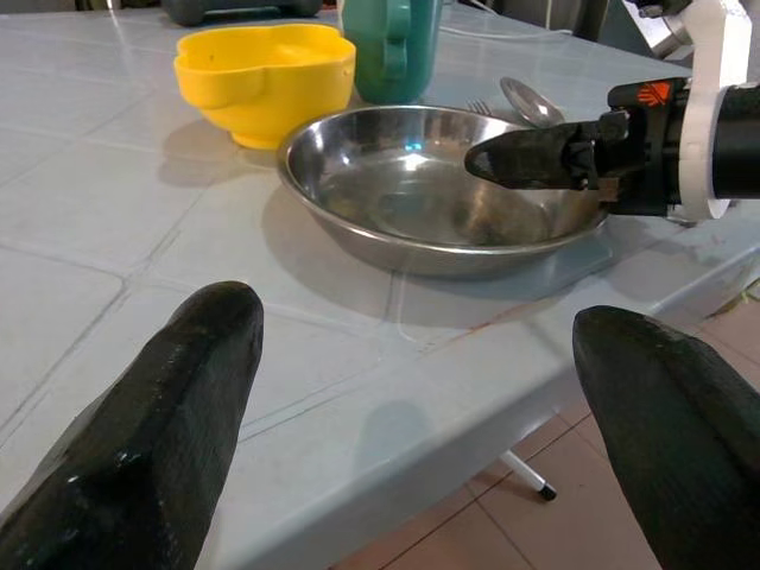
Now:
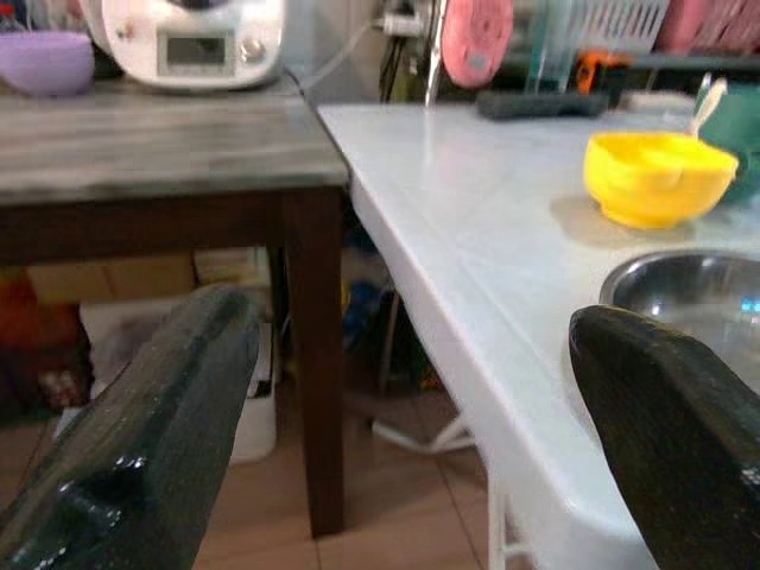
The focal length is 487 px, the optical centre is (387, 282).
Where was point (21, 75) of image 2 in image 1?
out of view
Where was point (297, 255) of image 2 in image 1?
out of view
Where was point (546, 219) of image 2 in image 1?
[157, 153]
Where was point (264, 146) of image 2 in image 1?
out of view
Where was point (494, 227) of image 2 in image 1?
[70, 176]
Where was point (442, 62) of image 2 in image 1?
out of view
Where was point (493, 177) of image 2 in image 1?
[123, 103]
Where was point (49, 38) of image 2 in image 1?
out of view
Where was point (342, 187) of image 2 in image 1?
out of view
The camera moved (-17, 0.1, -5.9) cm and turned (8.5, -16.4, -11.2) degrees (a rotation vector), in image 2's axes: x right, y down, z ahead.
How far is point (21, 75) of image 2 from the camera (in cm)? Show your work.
Match in image 1: out of view, so can't triangulate
Depth by eye ≈ 69.6 cm
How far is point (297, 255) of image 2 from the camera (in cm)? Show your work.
Match in image 1: out of view, so can't triangulate
Depth by eye ≈ 54.8 cm
